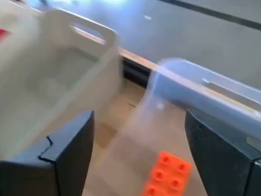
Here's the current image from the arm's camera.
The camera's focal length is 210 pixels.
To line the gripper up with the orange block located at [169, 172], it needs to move 0.033 m to the right.
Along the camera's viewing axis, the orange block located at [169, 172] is 0.194 m out.
